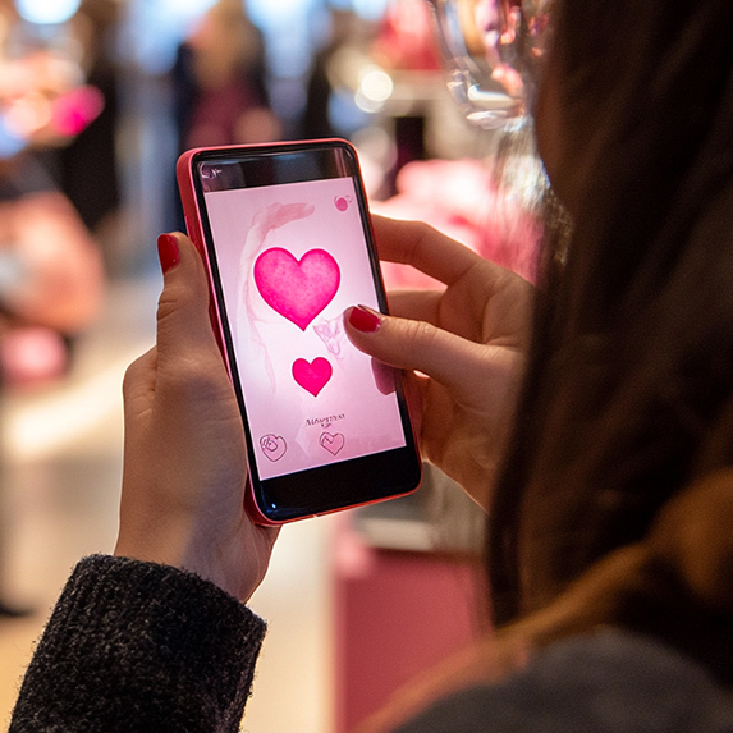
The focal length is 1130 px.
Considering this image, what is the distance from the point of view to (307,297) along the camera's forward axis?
0.75 m

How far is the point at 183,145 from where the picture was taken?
592 centimetres

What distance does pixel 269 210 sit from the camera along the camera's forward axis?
2.47 feet

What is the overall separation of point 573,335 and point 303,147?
39 centimetres

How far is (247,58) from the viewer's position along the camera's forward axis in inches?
227

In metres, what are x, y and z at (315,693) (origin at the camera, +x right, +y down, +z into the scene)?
(-0.11, 0.71, 2.48)

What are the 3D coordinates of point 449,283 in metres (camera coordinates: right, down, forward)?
(0.06, -0.06, 0.83)

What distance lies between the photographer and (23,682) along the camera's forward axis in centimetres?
57

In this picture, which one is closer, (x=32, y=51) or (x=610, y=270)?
(x=610, y=270)

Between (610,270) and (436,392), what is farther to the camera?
(436,392)

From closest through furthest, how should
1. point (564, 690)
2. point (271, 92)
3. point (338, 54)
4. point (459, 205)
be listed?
point (564, 690)
point (459, 205)
point (338, 54)
point (271, 92)

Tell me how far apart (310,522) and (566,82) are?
318 centimetres

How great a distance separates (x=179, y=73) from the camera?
5839 mm

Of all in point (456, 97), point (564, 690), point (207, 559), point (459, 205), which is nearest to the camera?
point (564, 690)

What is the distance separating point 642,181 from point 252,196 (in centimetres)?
39

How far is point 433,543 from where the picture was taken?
0.85 m

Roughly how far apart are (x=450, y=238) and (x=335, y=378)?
15cm

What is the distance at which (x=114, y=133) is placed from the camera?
17.0 ft

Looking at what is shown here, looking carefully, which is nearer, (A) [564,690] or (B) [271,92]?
(A) [564,690]

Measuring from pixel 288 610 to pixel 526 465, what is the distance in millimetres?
2512

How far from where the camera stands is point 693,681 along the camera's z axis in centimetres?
37

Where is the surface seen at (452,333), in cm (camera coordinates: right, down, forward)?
(6, -2, 81)

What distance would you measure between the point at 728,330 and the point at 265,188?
44 cm
